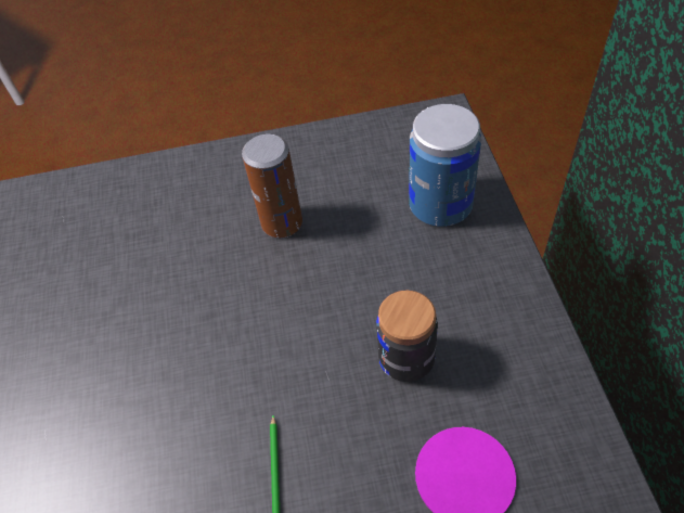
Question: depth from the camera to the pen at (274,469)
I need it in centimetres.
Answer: 64.5 centimeters

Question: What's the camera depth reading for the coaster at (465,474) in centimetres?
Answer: 63.2 centimeters

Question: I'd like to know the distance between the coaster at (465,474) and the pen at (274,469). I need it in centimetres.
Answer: 18.6 centimeters

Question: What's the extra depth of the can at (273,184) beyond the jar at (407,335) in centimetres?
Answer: 11.9 centimeters

